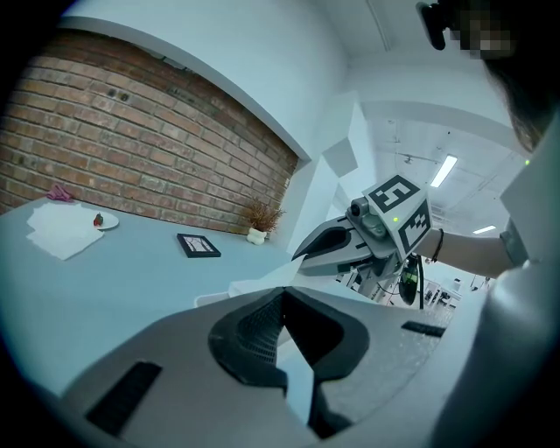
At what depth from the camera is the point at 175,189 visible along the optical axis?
19.37 inches

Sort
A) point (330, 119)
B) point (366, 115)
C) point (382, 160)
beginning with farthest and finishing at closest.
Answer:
point (382, 160) → point (366, 115) → point (330, 119)

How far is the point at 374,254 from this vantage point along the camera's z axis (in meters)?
0.132

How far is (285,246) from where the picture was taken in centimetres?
90.4

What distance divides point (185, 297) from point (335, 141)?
1.082m

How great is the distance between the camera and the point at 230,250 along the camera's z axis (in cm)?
52.0

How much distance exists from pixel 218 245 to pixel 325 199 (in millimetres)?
902

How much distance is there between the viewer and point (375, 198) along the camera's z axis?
152mm

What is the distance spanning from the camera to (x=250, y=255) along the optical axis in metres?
0.564

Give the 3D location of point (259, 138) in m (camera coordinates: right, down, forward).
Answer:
(-0.127, -0.506, 0.703)

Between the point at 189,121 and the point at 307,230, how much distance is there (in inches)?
38.87

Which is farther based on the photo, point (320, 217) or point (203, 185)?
point (320, 217)

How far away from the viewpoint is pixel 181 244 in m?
0.371

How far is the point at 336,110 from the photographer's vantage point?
806 mm

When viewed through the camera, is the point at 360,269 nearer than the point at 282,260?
Yes

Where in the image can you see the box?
(210, 300)

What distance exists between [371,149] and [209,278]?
9.826 feet

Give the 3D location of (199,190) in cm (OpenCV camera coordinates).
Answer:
(-39.6, -16.1, 57.2)
